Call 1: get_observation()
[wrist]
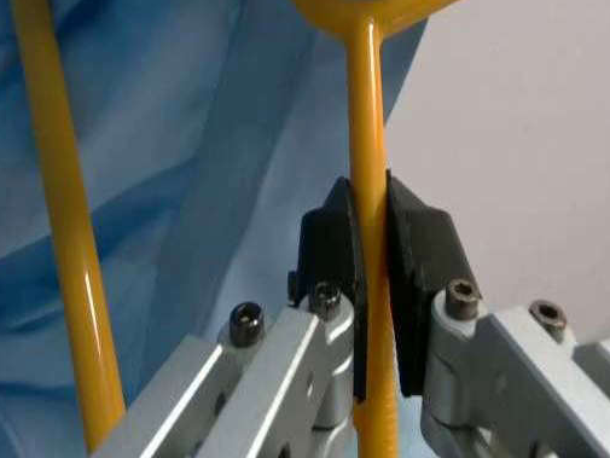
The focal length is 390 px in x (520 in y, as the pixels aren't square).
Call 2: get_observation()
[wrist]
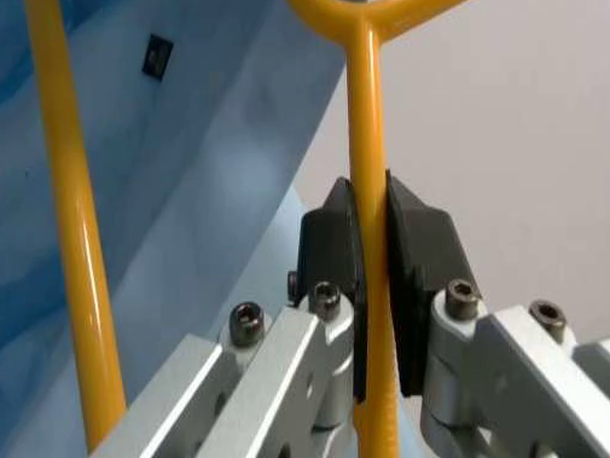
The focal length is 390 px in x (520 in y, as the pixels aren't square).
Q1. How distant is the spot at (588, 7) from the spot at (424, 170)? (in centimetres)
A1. 31.0 centimeters

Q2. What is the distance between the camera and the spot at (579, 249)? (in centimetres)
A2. 54.2 centimeters

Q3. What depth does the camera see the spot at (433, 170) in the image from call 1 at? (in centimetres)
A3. 53.0 centimeters

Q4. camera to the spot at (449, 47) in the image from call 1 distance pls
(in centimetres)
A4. 50.8 centimeters

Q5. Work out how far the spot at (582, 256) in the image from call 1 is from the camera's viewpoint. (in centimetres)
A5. 53.1 centimeters

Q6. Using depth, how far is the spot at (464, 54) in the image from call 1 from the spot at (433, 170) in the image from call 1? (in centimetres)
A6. 12.4 centimeters

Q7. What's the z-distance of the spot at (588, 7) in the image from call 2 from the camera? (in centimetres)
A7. 54.7 centimeters

